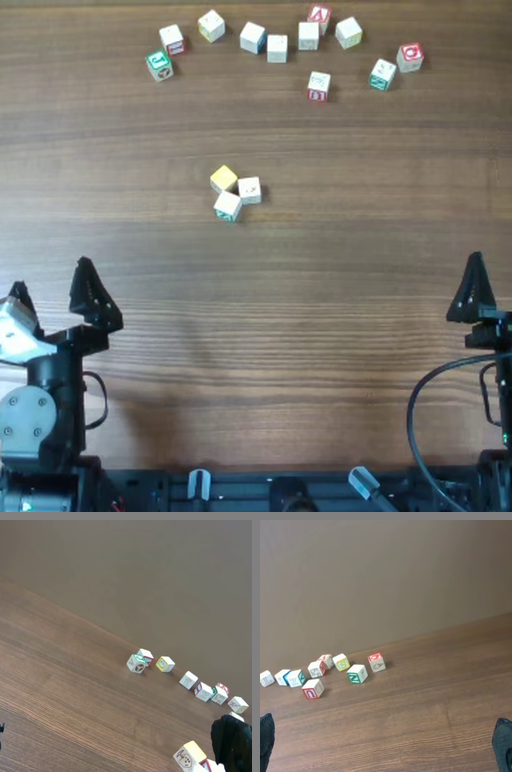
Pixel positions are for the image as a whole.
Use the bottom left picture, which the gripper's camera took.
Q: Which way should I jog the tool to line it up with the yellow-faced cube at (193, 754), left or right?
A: right
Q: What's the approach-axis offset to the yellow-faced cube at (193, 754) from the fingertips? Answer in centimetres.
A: 15.5 cm
